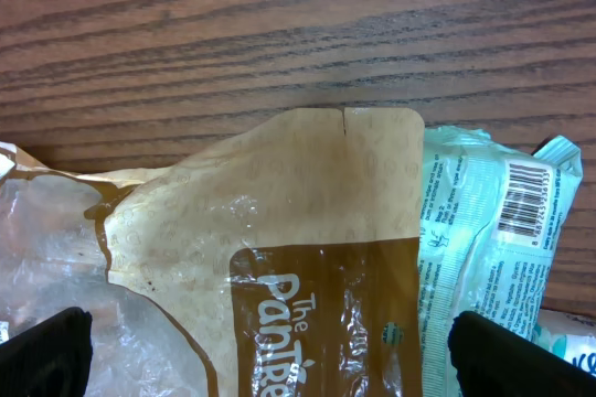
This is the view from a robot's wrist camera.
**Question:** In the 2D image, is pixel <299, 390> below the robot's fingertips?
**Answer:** Yes.

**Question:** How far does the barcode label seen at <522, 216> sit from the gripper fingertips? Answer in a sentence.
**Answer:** The barcode label seen at <522, 216> lies roughly 9cm from the fingertips.

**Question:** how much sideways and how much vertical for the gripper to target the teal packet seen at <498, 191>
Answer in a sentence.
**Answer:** Aligning the claw with the teal packet seen at <498, 191> in the end effector's frame takes 7cm right and 2cm up.

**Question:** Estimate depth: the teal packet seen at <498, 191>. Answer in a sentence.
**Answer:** Relative to the camera, the teal packet seen at <498, 191> sits at a depth of 12cm.

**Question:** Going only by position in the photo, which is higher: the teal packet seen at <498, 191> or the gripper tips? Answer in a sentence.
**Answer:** In the photo, the teal packet seen at <498, 191> appears higher than the gripper tips.

